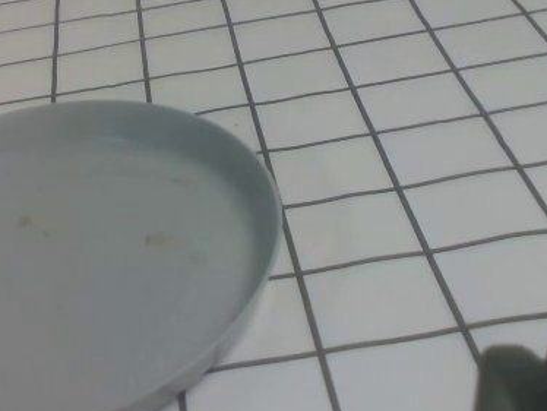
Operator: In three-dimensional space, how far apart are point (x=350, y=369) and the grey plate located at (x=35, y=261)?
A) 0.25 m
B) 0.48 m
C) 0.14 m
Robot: C
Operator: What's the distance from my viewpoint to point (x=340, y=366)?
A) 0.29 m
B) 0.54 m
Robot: A
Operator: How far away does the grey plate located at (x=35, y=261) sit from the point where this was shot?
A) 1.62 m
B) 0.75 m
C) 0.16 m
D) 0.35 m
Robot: D
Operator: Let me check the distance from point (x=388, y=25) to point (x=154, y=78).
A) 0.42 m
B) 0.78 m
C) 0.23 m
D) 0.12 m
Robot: D
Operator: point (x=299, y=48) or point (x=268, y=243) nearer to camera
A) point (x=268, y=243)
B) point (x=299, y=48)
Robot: A
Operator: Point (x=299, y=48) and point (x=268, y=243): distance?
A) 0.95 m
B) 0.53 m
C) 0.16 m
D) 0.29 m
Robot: C
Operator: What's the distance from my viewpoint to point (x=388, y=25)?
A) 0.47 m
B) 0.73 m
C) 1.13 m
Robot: A
